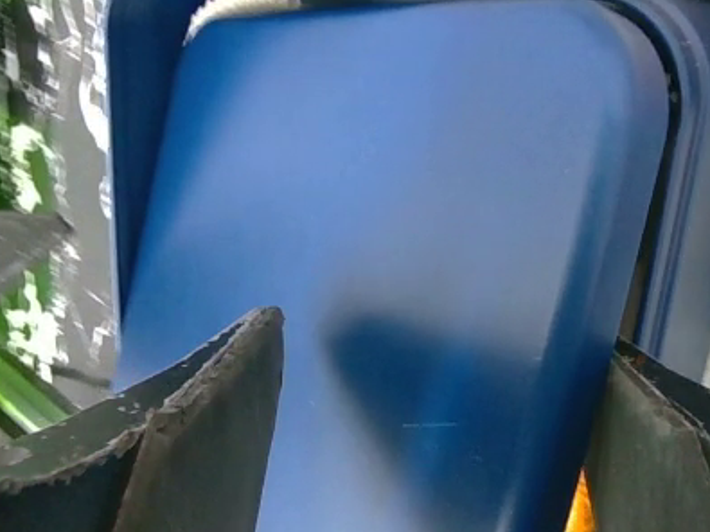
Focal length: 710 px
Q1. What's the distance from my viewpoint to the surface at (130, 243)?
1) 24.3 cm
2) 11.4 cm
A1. 1

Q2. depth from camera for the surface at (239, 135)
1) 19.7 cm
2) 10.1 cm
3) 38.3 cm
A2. 1

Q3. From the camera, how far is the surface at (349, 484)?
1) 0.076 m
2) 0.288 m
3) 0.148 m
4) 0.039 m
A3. 3

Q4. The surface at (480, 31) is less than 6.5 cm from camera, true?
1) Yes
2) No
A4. 2

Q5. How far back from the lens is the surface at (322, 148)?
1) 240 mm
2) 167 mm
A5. 2

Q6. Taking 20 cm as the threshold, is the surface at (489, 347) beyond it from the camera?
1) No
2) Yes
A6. 1

